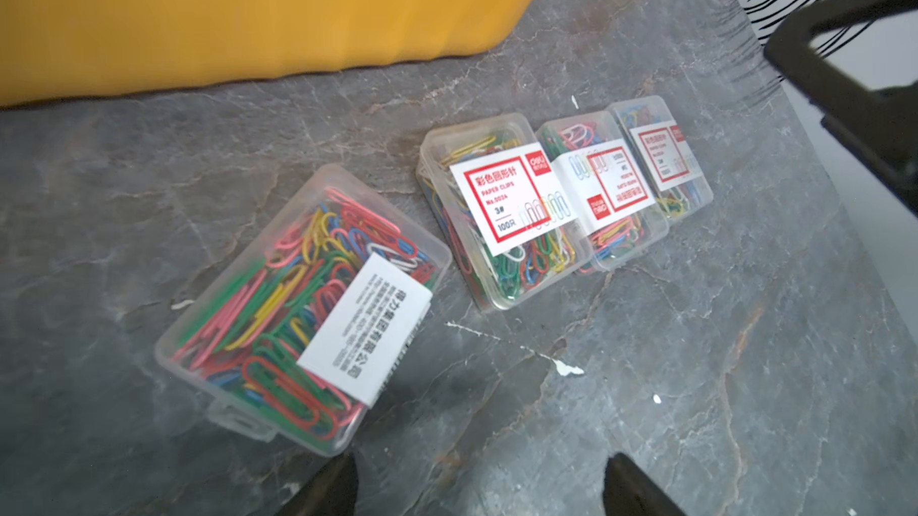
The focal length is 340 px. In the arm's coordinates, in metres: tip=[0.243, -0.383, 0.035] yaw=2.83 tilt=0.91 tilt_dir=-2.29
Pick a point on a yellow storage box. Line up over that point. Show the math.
Yellow storage box: at (102, 30)
Going straight down, the gripper lands at: (444, 450)
Gap right in the image ≈ -0.102 m
Gap up in the image ≈ 0.094 m
Image right, in the arm's axes = (cos(yaw), sin(yaw)) = (cos(2.83), sin(2.83)) = (-0.952, 0.307)
Image up, in the arm's axes = (-sin(yaw), cos(yaw)) = (-0.307, -0.952)
Move = gap right × image right + gap up × image up = -0.102 × (-0.952, 0.307) + 0.094 × (-0.307, -0.952) = (0.068, -0.121) m
Goal = tip + move = (0.243, -0.383) + (0.068, -0.121) = (0.311, -0.504) m
Distance to move = √(0.068² + (-0.121)²) = 0.139 m
Already lined up (within 0.02 m)? 0.139 ≥ 0.02, so no
